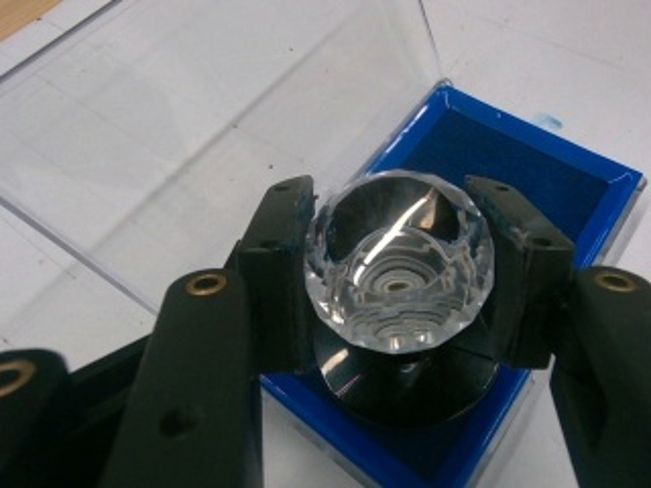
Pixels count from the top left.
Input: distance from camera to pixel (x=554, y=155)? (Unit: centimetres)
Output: 15.4 cm.
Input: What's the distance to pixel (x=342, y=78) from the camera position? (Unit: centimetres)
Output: 20.7 cm.
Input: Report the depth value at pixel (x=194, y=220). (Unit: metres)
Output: 0.182 m.
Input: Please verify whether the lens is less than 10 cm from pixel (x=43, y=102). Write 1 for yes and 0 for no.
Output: 0
